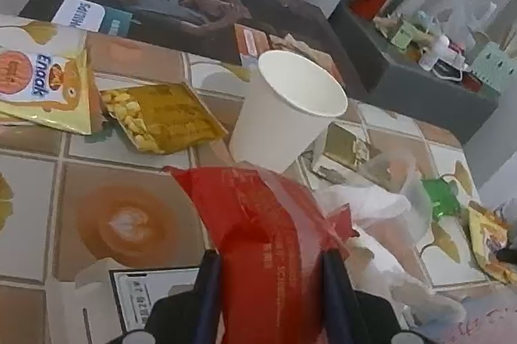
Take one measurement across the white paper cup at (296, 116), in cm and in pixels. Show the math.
True size ≈ 6.5 cm
Endpoints: (244, 101), (328, 126)
Size in the image = sqrt((328 - 244)^2 + (126 - 101)^2) = 88 px
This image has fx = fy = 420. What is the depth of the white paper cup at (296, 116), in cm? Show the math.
Depth = focal length * true size / size in the image = 420 * 6.5 / 88 = 31.0 cm
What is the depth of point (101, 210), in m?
0.252
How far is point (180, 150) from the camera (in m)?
0.321
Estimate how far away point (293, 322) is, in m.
0.103
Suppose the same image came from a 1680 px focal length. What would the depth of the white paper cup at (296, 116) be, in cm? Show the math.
Depth = focal length * true size / size in the image = 1680 * 6.5 / 88 = 124.1 cm
